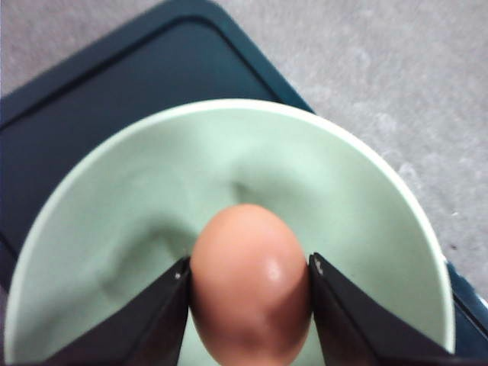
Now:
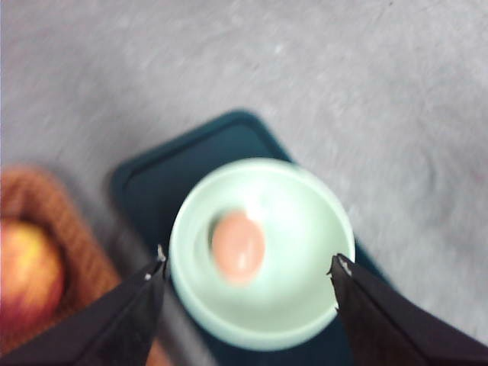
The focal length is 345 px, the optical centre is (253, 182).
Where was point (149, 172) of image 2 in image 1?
[16, 136]
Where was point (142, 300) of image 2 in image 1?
on the gripper
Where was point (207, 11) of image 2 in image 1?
out of view
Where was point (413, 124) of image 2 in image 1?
out of view
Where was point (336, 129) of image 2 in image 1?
[366, 22]
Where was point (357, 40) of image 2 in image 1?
out of view
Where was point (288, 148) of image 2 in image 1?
[281, 65]
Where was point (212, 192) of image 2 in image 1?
[119, 175]
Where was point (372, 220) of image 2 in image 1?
[440, 185]
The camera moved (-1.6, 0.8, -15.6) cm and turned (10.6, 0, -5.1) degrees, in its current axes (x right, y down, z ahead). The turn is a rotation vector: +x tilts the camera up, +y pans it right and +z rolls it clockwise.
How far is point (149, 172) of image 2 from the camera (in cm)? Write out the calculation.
Match in image 1: (16, 136)
Lens distortion: small
With the camera's turn undone = (16, 136) rotated by (-10.6, 0, 5.1) degrees = (21, 179)
Shift in x = 21 - 149 = -128 px
Pixels from centre = 21 - 253 = -232 px
Depth = (focal length × move right - pixels from centre × move ahead) / shift = (345 × (-1.6) - (-232) × (-15.6)) / (-128) = (-552 - 3619.2) / (-128) = -4171.2 / (-128) = 32.6 cm
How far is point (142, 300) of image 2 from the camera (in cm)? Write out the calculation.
Match in image 1: it moves with the camera, so can't triangulate
Depth ≈ 10.0 cm
